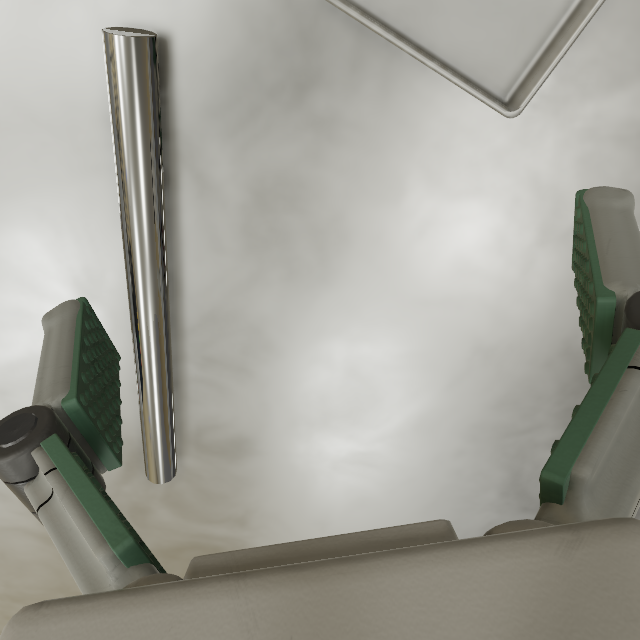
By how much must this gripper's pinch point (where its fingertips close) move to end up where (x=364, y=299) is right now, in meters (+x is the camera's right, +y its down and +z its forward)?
(0.022, 0.001, 0.132)

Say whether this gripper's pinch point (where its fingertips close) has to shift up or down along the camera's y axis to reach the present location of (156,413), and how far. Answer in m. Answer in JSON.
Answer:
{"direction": "down", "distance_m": 0.066}

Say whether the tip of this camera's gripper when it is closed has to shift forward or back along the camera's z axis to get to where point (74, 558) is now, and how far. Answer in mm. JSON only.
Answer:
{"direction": "back", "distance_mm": 65}

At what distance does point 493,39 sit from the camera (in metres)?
0.214

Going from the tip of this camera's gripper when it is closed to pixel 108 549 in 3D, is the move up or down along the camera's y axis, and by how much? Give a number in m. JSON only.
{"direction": "down", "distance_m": 0.048}

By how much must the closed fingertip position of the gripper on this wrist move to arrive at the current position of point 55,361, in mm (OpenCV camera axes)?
(-67, 22, -26)

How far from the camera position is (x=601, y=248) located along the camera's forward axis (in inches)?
4.65

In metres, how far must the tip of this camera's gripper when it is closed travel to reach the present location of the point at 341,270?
0.122

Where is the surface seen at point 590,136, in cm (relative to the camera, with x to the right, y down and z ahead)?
(12.1, -8.2, 24.1)

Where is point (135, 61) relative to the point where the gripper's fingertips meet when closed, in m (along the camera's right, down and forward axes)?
(-0.071, -0.086, 0.045)

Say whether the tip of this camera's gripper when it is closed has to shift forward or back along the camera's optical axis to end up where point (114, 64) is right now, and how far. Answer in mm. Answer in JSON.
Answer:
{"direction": "forward", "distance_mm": 45}

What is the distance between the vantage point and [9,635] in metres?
0.062

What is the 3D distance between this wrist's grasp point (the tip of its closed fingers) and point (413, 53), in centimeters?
10.8

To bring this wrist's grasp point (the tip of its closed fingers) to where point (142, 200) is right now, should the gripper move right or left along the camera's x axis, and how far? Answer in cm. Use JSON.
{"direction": "left", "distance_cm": 7.9}

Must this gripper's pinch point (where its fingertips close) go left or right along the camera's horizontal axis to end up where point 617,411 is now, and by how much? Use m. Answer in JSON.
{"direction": "right", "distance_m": 0.045}

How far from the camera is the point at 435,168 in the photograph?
0.248 m

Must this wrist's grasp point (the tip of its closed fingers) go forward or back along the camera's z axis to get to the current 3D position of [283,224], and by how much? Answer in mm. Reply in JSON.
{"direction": "forward", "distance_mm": 105}

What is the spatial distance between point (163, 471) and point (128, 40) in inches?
9.72
